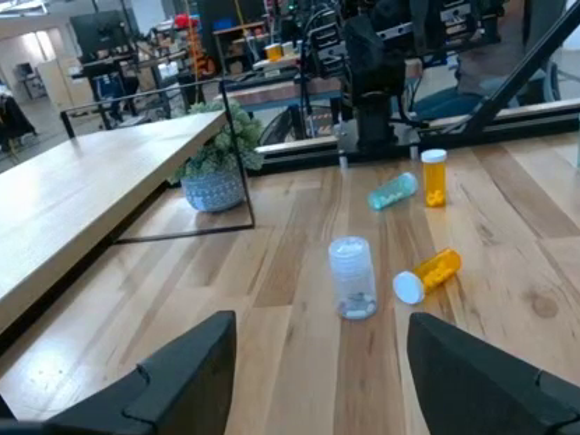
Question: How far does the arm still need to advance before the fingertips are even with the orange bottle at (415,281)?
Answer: 0.240 metres

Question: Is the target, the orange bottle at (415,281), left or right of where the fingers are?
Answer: right

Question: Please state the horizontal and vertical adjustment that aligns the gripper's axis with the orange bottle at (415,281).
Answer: right: 0.091 metres / down: 0.089 metres

